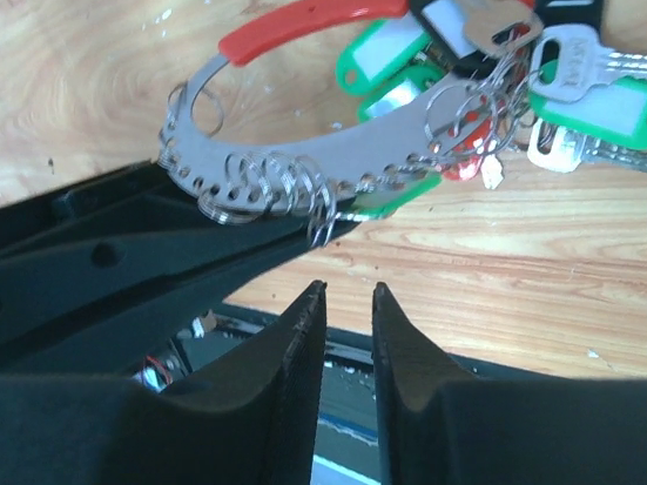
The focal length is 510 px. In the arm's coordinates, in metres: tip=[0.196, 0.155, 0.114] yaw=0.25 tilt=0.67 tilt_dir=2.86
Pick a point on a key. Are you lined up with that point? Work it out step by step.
Key: at (592, 65)
Where the gripper would land if it went straight down: (485, 173)
Gap right in the image ~ 0.037 m
Gap up in the image ~ 0.055 m
Image right, in the arm's axes = (cos(yaw), sin(yaw)) = (cos(0.25), sin(0.25)) = (0.969, 0.247)
Image up, in the arm's axes = (-sin(yaw), cos(yaw)) = (-0.247, 0.969)
Move = gap right * image right + gap up * image up = 0.037 * (0.969, 0.247) + 0.055 * (-0.247, 0.969) = (0.022, 0.062) m
Goal = tip + move = (0.196, 0.155) + (0.022, 0.062) = (0.218, 0.217) m
Length of the move = sqrt(0.022**2 + 0.062**2) = 0.066 m
Lined up (within 0.02 m)? 0.066 >= 0.02, so no
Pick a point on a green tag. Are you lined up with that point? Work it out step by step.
Green tag: at (389, 44)
Where the gripper would land if it went straight down: (485, 173)
Gap right in the image ~ -0.040 m
Gap up in the image ~ 0.053 m
Image right, in the arm's axes = (cos(yaw), sin(yaw)) = (cos(0.25), sin(0.25)) = (0.969, 0.247)
Image up, in the arm's axes = (-sin(yaw), cos(yaw)) = (-0.247, 0.969)
Move = gap right * image right + gap up * image up = -0.040 * (0.969, 0.247) + 0.053 * (-0.247, 0.969) = (-0.052, 0.041) m
Goal = tip + move = (0.196, 0.155) + (-0.052, 0.041) = (0.144, 0.196) m
Length of the move = sqrt((-0.052)**2 + 0.041**2) = 0.066 m
Lined up (within 0.02 m)? 0.066 >= 0.02, so no
